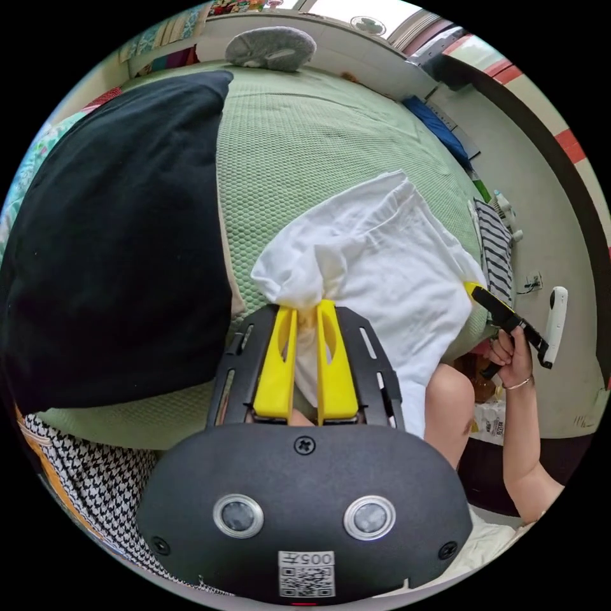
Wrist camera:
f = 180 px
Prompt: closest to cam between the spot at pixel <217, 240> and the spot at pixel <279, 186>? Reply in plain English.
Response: Of the spot at pixel <217, 240> and the spot at pixel <279, 186>, nearest the camera position is the spot at pixel <217, 240>.

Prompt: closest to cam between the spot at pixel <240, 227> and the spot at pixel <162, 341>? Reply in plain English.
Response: Of the spot at pixel <240, 227> and the spot at pixel <162, 341>, nearest the camera position is the spot at pixel <162, 341>.

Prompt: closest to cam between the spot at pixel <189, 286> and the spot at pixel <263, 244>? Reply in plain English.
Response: Of the spot at pixel <189, 286> and the spot at pixel <263, 244>, nearest the camera position is the spot at pixel <189, 286>.

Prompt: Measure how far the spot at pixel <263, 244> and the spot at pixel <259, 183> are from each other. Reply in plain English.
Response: From the spot at pixel <263, 244> to the spot at pixel <259, 183> it is 0.113 m.

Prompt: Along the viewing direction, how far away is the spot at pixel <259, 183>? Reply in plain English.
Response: The camera is separated from the spot at pixel <259, 183> by 0.241 m.

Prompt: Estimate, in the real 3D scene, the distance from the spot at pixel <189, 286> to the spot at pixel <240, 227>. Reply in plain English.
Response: A straight line from the spot at pixel <189, 286> to the spot at pixel <240, 227> would be 0.130 m long.

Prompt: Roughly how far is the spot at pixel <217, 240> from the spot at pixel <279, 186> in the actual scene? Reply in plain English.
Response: Straight-line distance, the spot at pixel <217, 240> to the spot at pixel <279, 186>: 0.173 m.

